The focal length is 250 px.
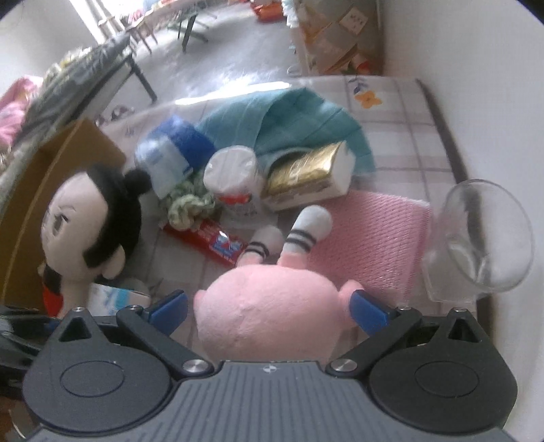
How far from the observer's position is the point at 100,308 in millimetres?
159

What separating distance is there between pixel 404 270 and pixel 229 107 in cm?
23.5

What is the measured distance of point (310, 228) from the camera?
0.551 ft

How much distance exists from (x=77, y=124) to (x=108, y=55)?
912 millimetres

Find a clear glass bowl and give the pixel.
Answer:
[486, 238]

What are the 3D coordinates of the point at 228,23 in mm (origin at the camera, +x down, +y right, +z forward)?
(-1892, -383, 1710)

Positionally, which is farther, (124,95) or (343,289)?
(124,95)

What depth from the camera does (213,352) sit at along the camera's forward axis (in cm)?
13.7

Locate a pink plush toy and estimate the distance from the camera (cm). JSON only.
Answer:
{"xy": [272, 316], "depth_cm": 13.0}

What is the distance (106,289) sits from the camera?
0.165 meters

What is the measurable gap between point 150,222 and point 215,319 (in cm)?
18.7

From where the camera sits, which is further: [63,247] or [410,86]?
[410,86]

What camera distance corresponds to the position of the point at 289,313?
0.130m

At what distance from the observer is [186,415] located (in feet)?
0.137

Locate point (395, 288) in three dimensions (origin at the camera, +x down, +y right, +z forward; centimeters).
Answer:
(3.8, 8.3, 15.3)

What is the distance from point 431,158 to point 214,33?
226.7cm

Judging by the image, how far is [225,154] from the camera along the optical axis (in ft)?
0.686

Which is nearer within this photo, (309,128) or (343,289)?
(343,289)

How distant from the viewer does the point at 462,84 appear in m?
0.177
